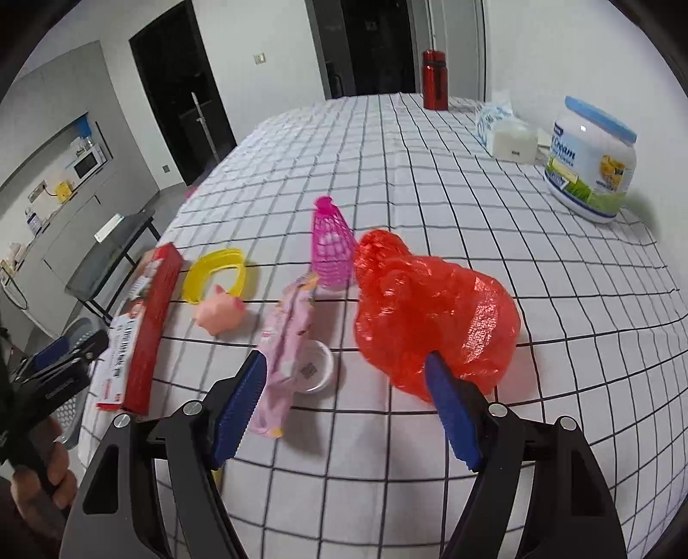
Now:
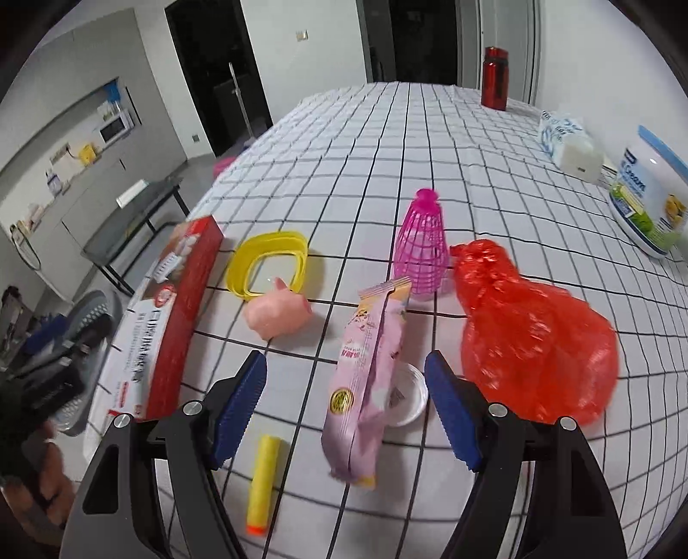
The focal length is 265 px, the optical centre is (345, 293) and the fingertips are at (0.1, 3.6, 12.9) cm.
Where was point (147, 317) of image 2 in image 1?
[124, 328]
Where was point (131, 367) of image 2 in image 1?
[113, 366]
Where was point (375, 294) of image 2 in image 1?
[291, 289]
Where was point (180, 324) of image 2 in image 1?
[150, 331]
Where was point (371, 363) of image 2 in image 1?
[280, 340]
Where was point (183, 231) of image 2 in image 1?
[150, 257]
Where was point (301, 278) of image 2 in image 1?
[241, 285]
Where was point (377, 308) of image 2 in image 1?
[289, 298]
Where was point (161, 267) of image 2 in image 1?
[134, 288]
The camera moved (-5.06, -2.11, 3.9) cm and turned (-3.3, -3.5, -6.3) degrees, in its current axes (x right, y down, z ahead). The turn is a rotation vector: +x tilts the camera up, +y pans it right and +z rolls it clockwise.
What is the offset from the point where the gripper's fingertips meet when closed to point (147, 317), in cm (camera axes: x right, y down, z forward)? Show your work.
Same point in image 1: (124, 328)
Lens distortion: too large to triangulate
Estimated depth ~ 17.2 cm
Right of the camera ~ -16.3 cm
Down from the camera ~ 2.0 cm
Offset = (right, down, depth) - fingertips = (-16.3, 2.0, 17.2) - (0.1, 3.6, 12.9) = (-16.4, -1.6, 4.3) cm
Would the fingertips close on that exact spot? no
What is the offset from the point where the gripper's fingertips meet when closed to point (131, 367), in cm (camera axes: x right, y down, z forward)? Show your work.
Same point in image 1: (113, 366)
Lens distortion: noticeable, but triangulation still works here
Without the rotation = (113, 366) rotated by (3.3, 3.5, 6.3) degrees = (137, 323)
Parallax in y = 323 - 367 = -44 px
Pixels from centre = 323 - 293 = 30 px
Depth = (focal length * move down - pixels from centre * move ahead) / parallax = (265 * (-2.11) - 30 * 3.9) / (-44) = (-559.15 - 117) / (-44) = -676.15 / (-44) = 15.4 cm
Right of the camera ~ -17.1 cm
Down from the camera ~ 5.9 cm
Offset = (right, down, depth) - fingertips = (-17.1, 5.9, 15.4) - (0.1, 3.6, 12.9) = (-17.2, 2.3, 2.5) cm
Would the fingertips close on that exact spot? no
